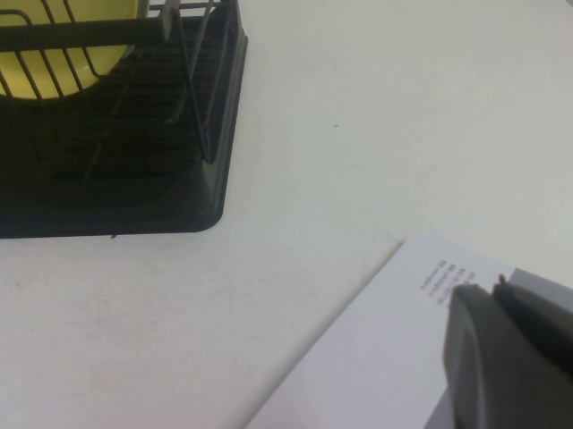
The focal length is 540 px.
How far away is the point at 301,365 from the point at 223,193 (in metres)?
0.142

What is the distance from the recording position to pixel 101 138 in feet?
1.226

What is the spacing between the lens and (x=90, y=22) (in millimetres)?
291

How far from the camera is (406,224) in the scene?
0.330 meters

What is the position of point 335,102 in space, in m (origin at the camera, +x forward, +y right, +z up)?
(0.438, 0.045, 0.096)

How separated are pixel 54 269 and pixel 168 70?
0.691 feet

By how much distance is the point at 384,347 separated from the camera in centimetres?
25.5

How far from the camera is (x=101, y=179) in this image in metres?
0.335

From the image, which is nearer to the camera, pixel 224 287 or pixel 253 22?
pixel 224 287

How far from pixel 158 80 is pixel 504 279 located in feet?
0.993

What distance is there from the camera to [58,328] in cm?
28.2

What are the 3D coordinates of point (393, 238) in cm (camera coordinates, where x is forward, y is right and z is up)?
(32.1, 6.8, -1.0)

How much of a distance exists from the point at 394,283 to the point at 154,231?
14.7 cm

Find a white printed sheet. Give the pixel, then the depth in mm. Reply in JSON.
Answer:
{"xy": [395, 357], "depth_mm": 250}

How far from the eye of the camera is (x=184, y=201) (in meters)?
0.327

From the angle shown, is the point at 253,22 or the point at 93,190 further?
the point at 253,22

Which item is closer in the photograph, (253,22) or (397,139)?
(397,139)

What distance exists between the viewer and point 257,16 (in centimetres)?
55.7
